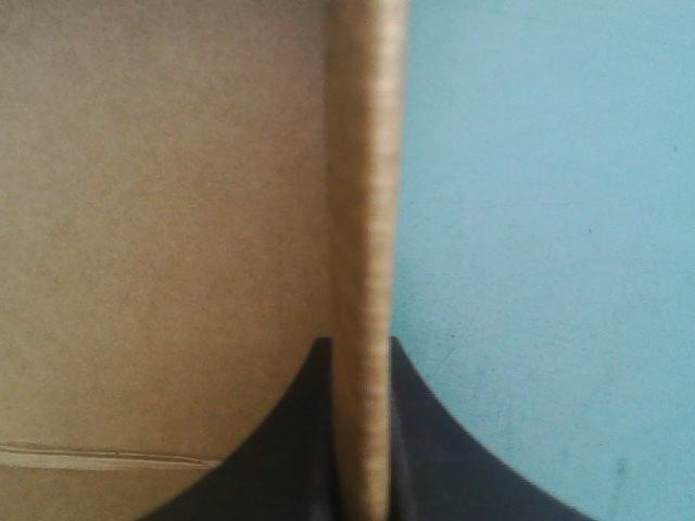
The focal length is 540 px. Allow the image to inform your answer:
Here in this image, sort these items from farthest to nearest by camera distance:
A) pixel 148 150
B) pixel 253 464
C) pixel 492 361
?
1. pixel 492 361
2. pixel 148 150
3. pixel 253 464

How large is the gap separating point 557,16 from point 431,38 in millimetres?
100

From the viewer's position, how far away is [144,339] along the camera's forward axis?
0.17 metres

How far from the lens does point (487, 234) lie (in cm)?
37.3

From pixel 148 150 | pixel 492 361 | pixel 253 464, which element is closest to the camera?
pixel 253 464

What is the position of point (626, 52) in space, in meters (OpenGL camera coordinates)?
(0.212, 0.138, -0.410)

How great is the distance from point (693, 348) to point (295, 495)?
355mm

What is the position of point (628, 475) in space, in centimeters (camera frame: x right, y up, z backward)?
(16.6, -14.2, -31.9)

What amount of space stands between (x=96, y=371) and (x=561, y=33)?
0.40 m

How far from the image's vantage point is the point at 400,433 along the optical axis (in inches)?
3.17

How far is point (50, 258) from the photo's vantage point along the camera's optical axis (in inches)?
6.44

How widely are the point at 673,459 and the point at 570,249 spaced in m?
0.14

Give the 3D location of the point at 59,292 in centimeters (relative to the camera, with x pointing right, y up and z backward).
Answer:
(-8.8, -1.8, -16.5)

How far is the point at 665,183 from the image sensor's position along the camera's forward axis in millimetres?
374

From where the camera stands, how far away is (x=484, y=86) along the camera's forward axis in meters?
0.41

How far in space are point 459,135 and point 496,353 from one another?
0.523ft

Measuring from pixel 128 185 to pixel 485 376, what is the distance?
0.26 m

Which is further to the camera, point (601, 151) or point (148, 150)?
point (601, 151)

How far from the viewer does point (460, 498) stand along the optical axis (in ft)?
0.21

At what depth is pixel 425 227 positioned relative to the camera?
377 millimetres

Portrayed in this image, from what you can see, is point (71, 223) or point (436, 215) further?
point (436, 215)

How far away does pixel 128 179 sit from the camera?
0.16m

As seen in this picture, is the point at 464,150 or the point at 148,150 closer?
the point at 148,150
